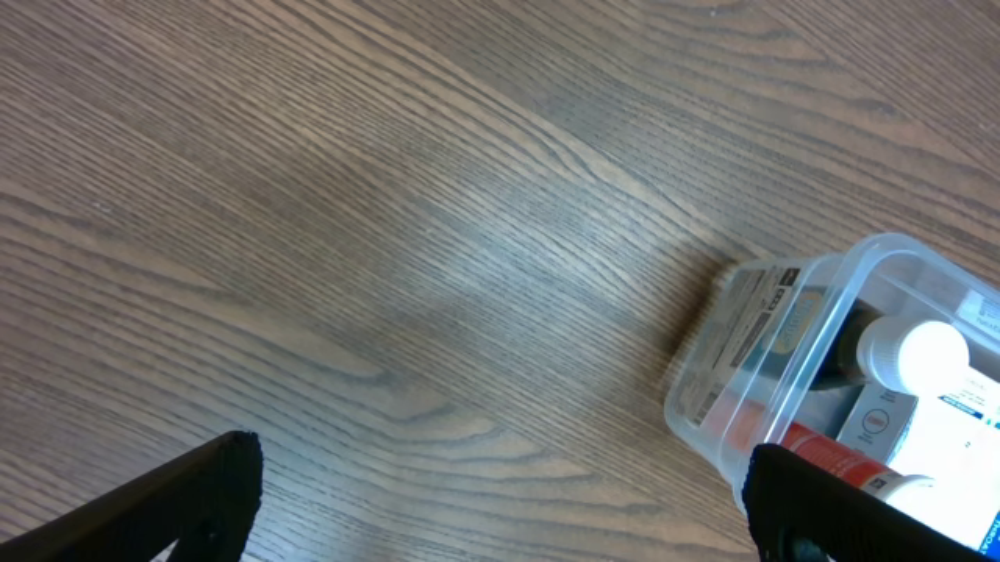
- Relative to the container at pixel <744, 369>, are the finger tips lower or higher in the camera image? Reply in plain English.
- In the camera image, the finger tips appear lower than the container at pixel <744, 369>.
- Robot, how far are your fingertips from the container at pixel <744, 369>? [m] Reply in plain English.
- The gap from the gripper tips to the container at pixel <744, 369> is around 0.176 m.
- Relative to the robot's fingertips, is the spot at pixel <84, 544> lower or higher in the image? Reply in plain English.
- In the image, the spot at pixel <84, 544> appears lower than the robot's fingertips.
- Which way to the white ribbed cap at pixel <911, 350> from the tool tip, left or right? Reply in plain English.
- In this image, the white ribbed cap at pixel <911, 350> sits on the gripper's right.
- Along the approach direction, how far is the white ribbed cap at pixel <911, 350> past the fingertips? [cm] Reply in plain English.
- The approach-axis offset between the TCP and the white ribbed cap at pixel <911, 350> is 8.7 cm.
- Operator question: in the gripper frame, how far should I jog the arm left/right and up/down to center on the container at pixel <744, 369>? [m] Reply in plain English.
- The alignment correction needed for the container at pixel <744, 369> in the tool frame is 0.112 m to the right and 0.065 m down.
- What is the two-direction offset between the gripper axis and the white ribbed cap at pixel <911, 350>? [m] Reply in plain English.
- To line the gripper up with the white ribbed cap at pixel <911, 350> in its own frame, it should move 0.154 m to the right and 0.033 m down.
